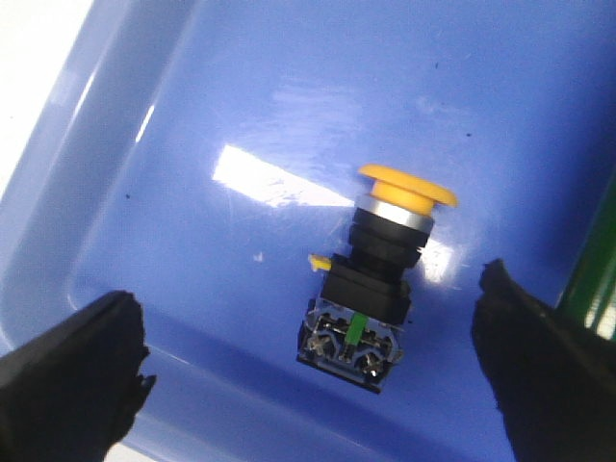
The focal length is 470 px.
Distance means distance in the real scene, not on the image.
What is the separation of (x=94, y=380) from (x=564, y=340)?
7.7 cm

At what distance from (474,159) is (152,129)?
0.137 m

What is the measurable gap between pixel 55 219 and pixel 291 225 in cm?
9.1

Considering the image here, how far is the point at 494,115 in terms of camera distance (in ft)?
0.648

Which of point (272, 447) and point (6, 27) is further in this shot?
point (6, 27)

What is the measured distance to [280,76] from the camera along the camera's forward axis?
0.202 metres

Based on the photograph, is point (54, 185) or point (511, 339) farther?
point (54, 185)

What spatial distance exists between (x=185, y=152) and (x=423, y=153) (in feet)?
0.331

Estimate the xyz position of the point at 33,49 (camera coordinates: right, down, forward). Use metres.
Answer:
(-0.119, -0.069, 0.206)

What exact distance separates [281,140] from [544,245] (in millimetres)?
116

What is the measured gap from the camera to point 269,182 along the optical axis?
0.656 feet

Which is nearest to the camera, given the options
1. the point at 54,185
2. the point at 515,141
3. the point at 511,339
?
the point at 511,339

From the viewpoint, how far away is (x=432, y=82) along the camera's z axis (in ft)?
0.655

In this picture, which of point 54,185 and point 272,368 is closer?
point 54,185

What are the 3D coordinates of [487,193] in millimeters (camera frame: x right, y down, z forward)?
(74, -7, 196)

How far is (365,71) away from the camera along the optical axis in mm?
201

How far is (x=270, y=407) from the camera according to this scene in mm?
195

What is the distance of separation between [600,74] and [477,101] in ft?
0.163

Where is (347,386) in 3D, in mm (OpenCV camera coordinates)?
(16, 73, 197)

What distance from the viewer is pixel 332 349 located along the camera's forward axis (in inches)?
6.74

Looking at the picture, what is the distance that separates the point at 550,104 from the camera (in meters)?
0.195

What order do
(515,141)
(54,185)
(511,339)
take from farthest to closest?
(515,141)
(54,185)
(511,339)

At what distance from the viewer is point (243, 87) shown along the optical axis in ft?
0.664
